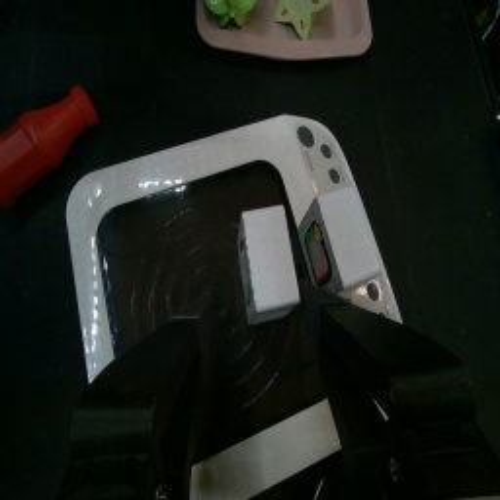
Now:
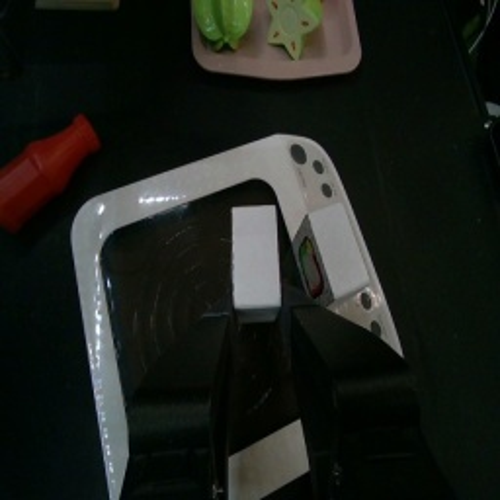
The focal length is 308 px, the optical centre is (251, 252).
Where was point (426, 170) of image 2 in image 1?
[436, 160]
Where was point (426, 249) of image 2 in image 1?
[435, 240]
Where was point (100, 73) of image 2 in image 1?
[99, 43]
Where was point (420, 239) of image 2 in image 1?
[429, 230]
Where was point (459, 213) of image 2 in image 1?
[469, 206]
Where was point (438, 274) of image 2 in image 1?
[446, 267]
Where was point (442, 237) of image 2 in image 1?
[451, 229]
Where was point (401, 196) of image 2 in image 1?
[410, 185]
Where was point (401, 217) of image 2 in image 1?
[409, 207]
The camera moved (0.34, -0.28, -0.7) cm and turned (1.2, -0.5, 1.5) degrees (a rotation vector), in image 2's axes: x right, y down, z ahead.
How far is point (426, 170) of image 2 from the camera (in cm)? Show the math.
Same point in image 1: (436, 160)
Lens distortion: small, but non-square pixels can throw off triangulation
Estimated depth ≈ 21.4 cm
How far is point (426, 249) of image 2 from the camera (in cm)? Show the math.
Same point in image 1: (435, 240)
Lens distortion: small
Without the rotation = (435, 240) rotated by (-1.2, 0.5, -1.5) degrees = (438, 242)
Disparity in x = 438 − 426 = 12 px
Pixels from centre = 438 − 251 = 187 px
Depth = (focal length × move right − pixels from centre × move ahead) ÷ disparity = (308 × 0.34 − 187 × (-0.7)) ÷ 12 = (104.72 − (-130.9)) ÷ 12 = 235.62 ÷ 12 = 19.6 cm
